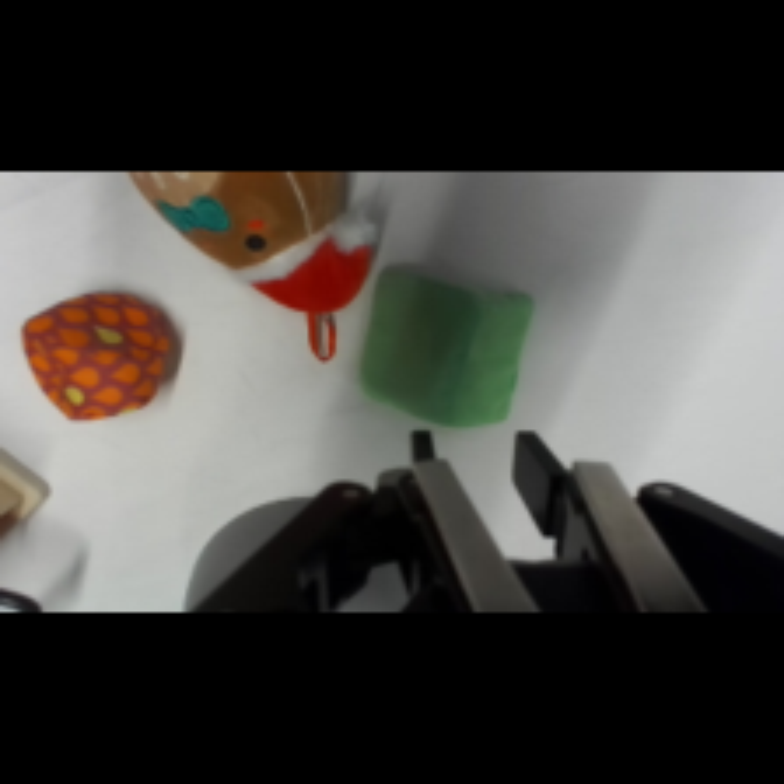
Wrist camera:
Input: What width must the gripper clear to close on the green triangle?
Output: approximately 9.3 cm
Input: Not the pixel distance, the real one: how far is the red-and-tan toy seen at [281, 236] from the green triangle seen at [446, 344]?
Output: approximately 9.9 cm
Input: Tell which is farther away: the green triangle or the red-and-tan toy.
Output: the green triangle
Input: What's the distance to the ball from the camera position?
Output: approximately 21.3 cm
